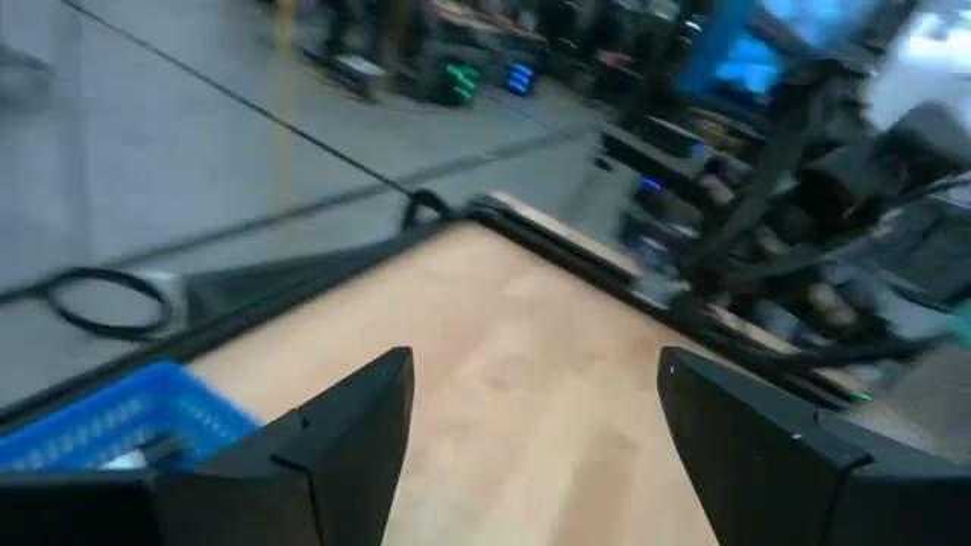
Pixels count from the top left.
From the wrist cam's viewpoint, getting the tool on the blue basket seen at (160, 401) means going down.
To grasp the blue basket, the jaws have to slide left.
